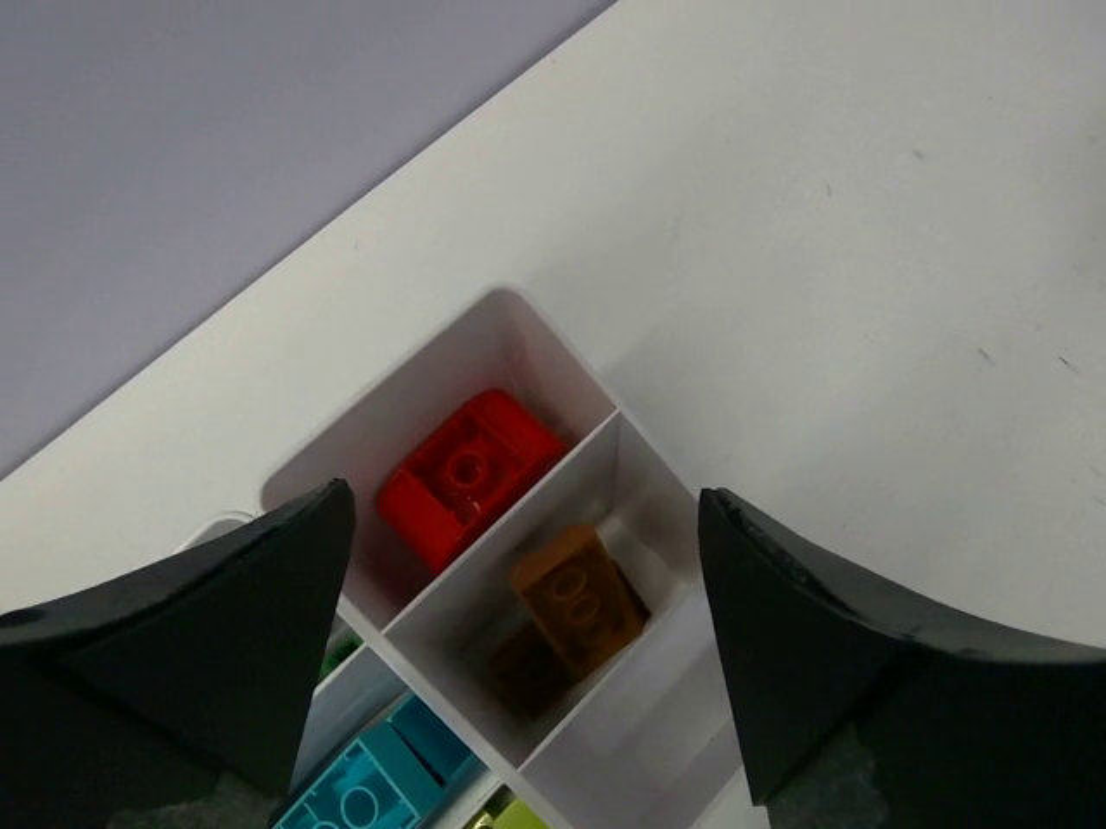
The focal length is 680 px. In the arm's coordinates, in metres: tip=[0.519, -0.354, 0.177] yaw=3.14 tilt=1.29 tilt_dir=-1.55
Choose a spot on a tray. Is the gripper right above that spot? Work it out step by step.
Tray: at (519, 320)
Where the gripper would land: (558, 570)
Offset right in the image ≈ -0.007 m
Offset up in the image ≈ 0.067 m
Image right, in the arm's axes = (cos(yaw), sin(yaw)) = (cos(3.14), sin(3.14)) = (-1.000, 0.002)
Image up, in the arm's axes = (-sin(yaw), cos(yaw)) = (-0.002, -1.000)
Move = offset right * image right + offset up * image up = -0.007 * (-1.000, 0.002) + 0.067 * (-0.002, -1.000) = (0.007, -0.067) m
Target = tip + move = (0.519, -0.354) + (0.007, -0.067) = (0.526, -0.421) m
Length of the move = sqrt(0.007^2 + (-0.067)^2) = 0.067 m
Lined up (within 0.02 m)? 0.067 >= 0.02, so no
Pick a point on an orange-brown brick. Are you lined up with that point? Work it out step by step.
Orange-brown brick: at (579, 596)
Where the gripper would land: (558, 570)
Offset right in the image ≈ 0.007 m
Offset up in the image ≈ -0.007 m
Image right, in the arm's axes = (cos(yaw), sin(yaw)) = (cos(3.14), sin(3.14)) = (-1.000, 0.002)
Image up, in the arm's axes = (-sin(yaw), cos(yaw)) = (-0.002, -1.000)
Move = offset right * image right + offset up * image up = 0.007 * (-1.000, 0.002) + (-0.007) * (-0.002, -1.000) = (-0.007, 0.007) m
Target = tip + move = (0.519, -0.354) + (-0.007, 0.007) = (0.512, -0.347) m
Length of the move = sqrt((-0.007)^2 + 0.007^2) = 0.010 m
Lined up (within 0.02 m)? 0.010 < 0.02, so yes
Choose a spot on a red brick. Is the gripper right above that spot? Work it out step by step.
Red brick: at (470, 475)
Where the gripper would land: (558, 570)
Offset right in the image ≈ -0.028 m
Offset up in the image ≈ 0.030 m
Image right, in the arm's axes = (cos(yaw), sin(yaw)) = (cos(3.14), sin(3.14)) = (-1.000, 0.002)
Image up, in the arm's axes = (-sin(yaw), cos(yaw)) = (-0.002, -1.000)
Move = offset right * image right + offset up * image up = -0.028 * (-1.000, 0.002) + 0.030 * (-0.002, -1.000) = (0.028, -0.030) m
Target = tip + move = (0.519, -0.354) + (0.028, -0.030) = (0.547, -0.384) m
Length of the move = sqrt(0.028^2 + (-0.030)^2) = 0.041 m
Lined up (within 0.02 m)? 0.041 >= 0.02, so no
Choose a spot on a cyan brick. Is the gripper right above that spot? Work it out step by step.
Cyan brick: at (374, 788)
Where the gripper would land: (558, 570)
Offset right in the image ≈ -0.059 m
Offset up in the image ≈ -0.067 m
Image right, in the arm's axes = (cos(yaw), sin(yaw)) = (cos(3.14), sin(3.14)) = (-1.000, 0.002)
Image up, in the arm's axes = (-sin(yaw), cos(yaw)) = (-0.002, -1.000)
Move = offset right * image right + offset up * image up = -0.059 * (-1.000, 0.002) + (-0.067) * (-0.002, -1.000) = (0.059, 0.067) m
Target = tip + move = (0.519, -0.354) + (0.059, 0.067) = (0.578, -0.287) m
Length of the move = sqrt(0.059^2 + 0.067^2) = 0.089 m
Lined up (within 0.02 m)? 0.089 >= 0.02, so no
